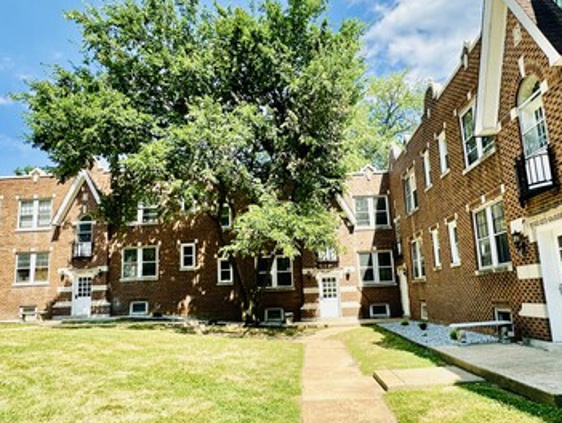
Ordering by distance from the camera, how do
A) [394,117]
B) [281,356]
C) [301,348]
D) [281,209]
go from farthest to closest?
[394,117], [281,209], [301,348], [281,356]

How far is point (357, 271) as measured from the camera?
86.3ft

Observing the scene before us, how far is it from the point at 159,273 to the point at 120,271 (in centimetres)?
263

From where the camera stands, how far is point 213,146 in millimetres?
18145

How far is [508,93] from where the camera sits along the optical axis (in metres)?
11.1

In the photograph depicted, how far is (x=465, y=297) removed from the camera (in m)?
14.5

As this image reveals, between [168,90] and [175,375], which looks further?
[168,90]

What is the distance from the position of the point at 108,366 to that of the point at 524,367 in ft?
27.4

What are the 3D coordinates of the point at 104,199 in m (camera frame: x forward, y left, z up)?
(21.67, 8.90, 0.59)

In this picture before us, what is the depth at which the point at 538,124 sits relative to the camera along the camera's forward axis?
32.8 ft

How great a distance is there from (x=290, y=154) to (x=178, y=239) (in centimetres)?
1082

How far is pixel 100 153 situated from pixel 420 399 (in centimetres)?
1763

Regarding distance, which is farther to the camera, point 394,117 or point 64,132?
point 394,117

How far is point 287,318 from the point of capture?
83.4 ft

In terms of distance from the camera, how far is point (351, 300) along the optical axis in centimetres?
2592

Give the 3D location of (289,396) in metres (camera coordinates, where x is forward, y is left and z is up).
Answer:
(7.74, -0.14, -3.37)

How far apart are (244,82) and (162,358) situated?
1447 centimetres

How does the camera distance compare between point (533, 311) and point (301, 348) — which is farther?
point (301, 348)

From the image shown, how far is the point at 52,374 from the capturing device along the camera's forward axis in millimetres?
8510

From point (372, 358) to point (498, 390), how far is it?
15.3 ft

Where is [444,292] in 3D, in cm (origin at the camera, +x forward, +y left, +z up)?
(1658, -631, -314)

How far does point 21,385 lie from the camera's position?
25.2ft

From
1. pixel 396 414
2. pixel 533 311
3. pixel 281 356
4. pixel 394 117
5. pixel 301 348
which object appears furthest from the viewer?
pixel 394 117
